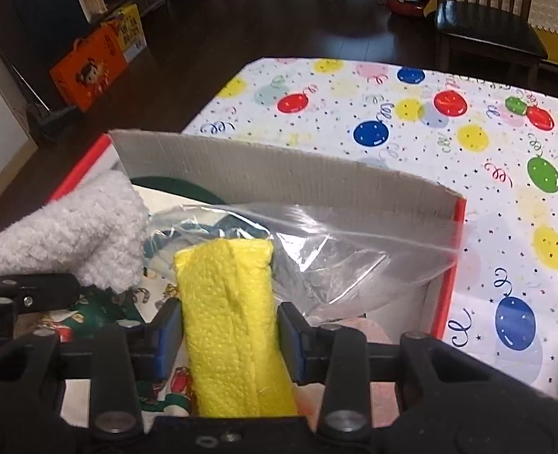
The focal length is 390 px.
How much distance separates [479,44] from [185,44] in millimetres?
1747

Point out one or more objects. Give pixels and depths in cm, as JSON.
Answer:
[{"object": "table", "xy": [529, 154], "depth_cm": 36.5}]

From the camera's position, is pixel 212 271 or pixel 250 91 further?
pixel 250 91

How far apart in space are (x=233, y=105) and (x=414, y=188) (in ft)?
1.011

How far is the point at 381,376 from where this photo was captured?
0.092m

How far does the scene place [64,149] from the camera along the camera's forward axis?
5.572ft

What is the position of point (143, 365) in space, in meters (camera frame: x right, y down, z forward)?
(-0.033, 0.035, 0.089)

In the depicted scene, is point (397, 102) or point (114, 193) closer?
point (114, 193)

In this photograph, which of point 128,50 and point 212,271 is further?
point 128,50

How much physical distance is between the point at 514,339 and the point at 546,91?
185.1cm

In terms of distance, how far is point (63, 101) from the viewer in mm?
1821

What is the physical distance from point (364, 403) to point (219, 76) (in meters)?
2.031

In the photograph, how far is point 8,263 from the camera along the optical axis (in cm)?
14.3

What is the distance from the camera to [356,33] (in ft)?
6.693

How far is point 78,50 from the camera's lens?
5.787ft

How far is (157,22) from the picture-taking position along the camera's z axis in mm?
2522

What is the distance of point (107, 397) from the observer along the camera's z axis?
0.061 metres

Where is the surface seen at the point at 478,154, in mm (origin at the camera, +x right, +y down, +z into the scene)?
(214, -75, 374)
